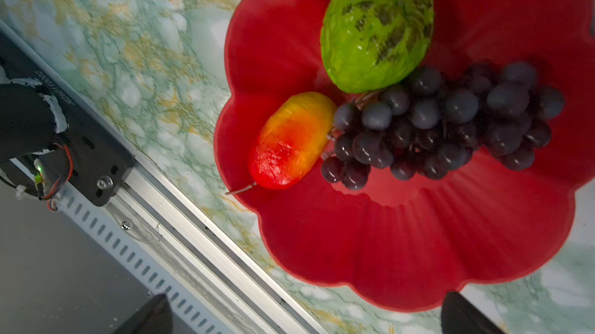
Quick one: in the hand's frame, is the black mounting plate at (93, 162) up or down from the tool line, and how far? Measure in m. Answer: down: 0.043
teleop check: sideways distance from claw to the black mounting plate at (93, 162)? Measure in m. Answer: left: 0.208
